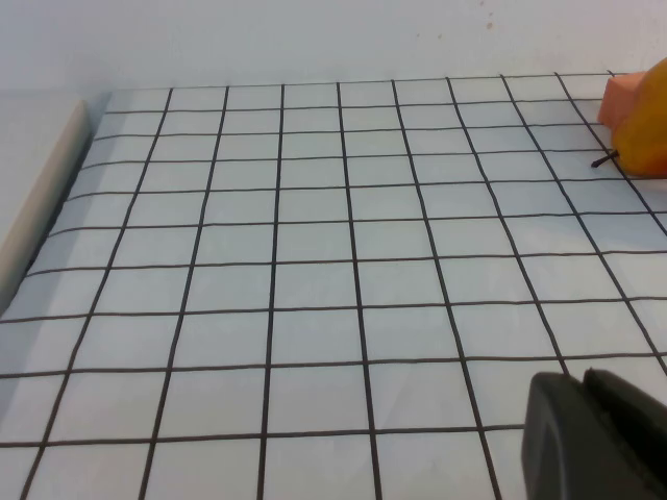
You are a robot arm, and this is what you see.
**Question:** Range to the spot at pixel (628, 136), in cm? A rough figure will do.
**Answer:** Close to 42 centimetres.

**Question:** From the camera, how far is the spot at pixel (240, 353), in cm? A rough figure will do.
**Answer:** Looks like 30 centimetres.

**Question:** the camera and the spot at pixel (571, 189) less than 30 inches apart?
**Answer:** Yes

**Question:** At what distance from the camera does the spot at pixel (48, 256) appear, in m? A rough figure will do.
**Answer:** The depth is 0.36 metres.

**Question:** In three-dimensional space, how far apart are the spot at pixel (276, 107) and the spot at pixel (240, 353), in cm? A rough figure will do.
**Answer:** Around 25 centimetres, point to point.

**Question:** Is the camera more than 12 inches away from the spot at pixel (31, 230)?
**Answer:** Yes

